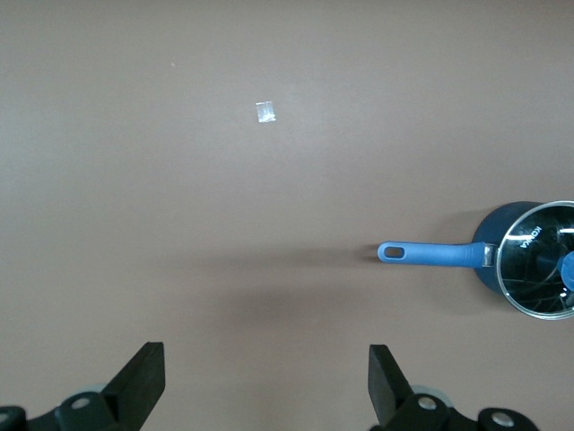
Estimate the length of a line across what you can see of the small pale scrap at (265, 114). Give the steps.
True size ≈ 3.3 cm
Endpoints: (263, 101), (267, 122)
Size in pixels = sqrt((267 - 263)^2 + (122 - 101)^2) = 21 px
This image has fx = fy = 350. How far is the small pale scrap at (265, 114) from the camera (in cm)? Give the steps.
Depth = focal length * true size / size in pixels = 350 * 3.3 / 21 = 55.0 cm
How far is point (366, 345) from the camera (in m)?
0.60
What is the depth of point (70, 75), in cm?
53.6
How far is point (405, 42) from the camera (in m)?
0.53
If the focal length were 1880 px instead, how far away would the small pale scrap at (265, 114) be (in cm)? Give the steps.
Depth = focal length * true size / size in pixels = 1880 * 3.3 / 21 = 295.4 cm
